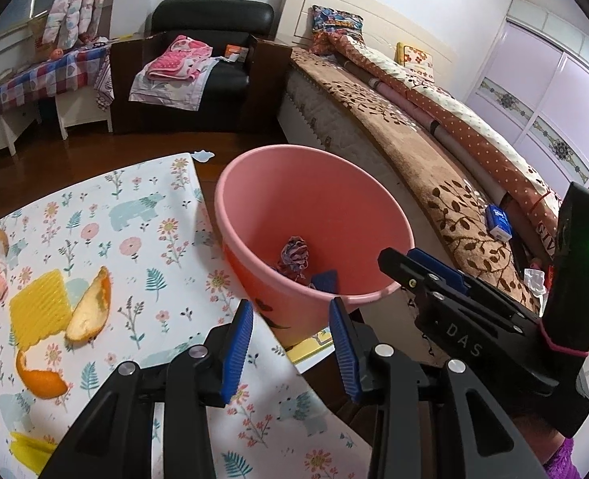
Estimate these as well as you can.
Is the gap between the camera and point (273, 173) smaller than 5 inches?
nope
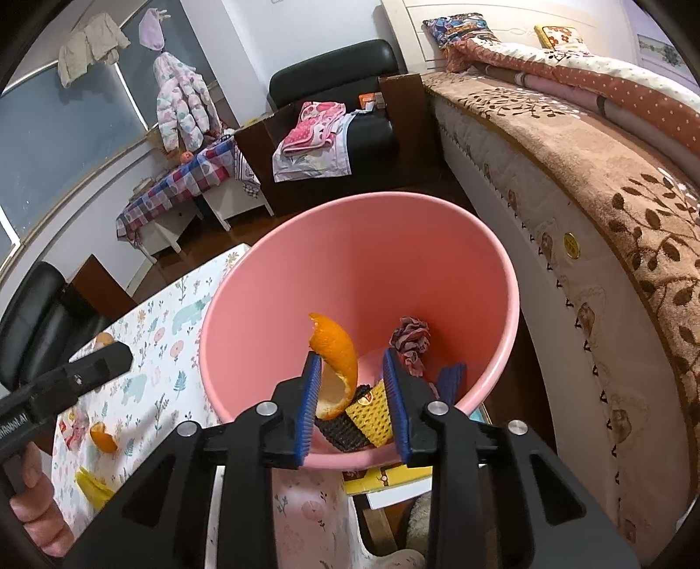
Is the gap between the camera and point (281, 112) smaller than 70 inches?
yep
